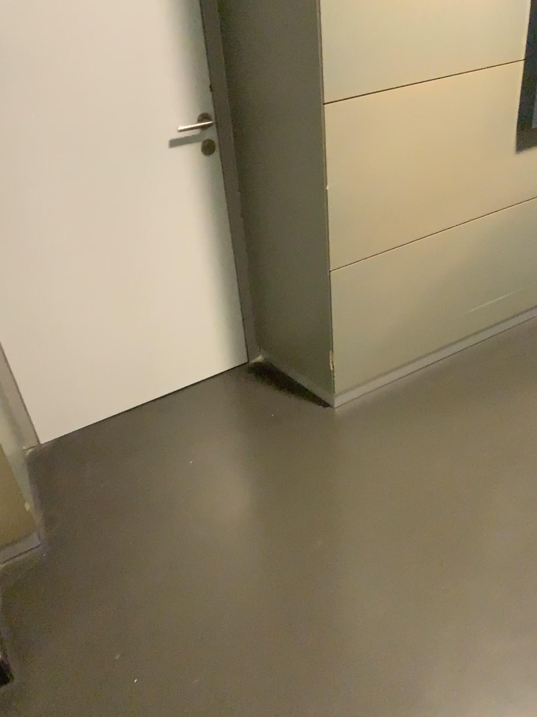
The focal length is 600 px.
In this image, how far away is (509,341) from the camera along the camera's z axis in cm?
251

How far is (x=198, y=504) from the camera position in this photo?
6.32 ft

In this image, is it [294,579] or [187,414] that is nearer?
[294,579]

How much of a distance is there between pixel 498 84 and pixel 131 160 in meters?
1.24

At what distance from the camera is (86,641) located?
1.55 m

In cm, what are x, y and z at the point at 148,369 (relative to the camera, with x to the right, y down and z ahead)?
(-47, 7, 235)

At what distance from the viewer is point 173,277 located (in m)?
2.23

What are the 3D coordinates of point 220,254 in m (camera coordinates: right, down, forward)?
(-0.18, -0.37, 2.31)

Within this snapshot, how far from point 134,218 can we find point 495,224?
1.34 m

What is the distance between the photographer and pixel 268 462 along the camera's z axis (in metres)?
2.07

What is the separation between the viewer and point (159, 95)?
6.28 feet

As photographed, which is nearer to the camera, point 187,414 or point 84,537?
point 84,537

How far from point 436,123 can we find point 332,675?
163cm

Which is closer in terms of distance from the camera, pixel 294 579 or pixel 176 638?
pixel 176 638

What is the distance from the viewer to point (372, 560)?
168 cm

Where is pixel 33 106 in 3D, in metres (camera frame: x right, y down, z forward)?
(-0.68, -0.71, 1.74)

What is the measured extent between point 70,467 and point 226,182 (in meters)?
1.17

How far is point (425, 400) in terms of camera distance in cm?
227

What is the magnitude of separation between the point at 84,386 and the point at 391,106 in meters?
1.44

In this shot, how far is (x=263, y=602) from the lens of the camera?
5.26ft

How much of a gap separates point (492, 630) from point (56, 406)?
1.60m

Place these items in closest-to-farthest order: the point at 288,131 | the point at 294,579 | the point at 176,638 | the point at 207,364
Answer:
1. the point at 176,638
2. the point at 294,579
3. the point at 288,131
4. the point at 207,364

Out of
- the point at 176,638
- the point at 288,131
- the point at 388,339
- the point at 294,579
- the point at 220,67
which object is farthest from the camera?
the point at 388,339
